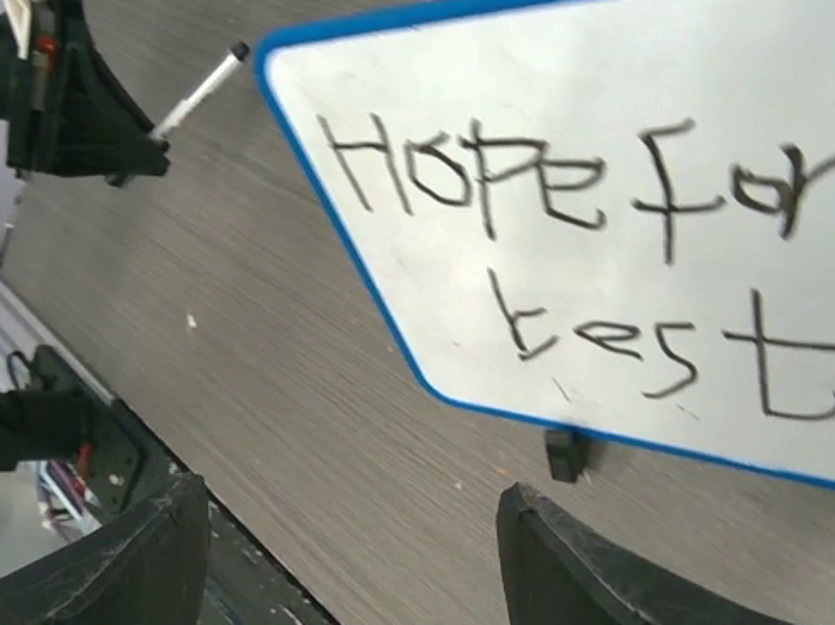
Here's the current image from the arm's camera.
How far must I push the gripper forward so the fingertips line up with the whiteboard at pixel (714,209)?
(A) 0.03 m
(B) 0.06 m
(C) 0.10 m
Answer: C
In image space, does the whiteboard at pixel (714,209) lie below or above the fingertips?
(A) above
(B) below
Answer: A
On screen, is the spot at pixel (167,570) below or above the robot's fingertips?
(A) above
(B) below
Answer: B
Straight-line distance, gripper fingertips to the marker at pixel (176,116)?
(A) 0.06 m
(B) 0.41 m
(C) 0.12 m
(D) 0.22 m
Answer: B
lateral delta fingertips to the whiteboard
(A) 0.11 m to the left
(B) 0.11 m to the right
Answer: B
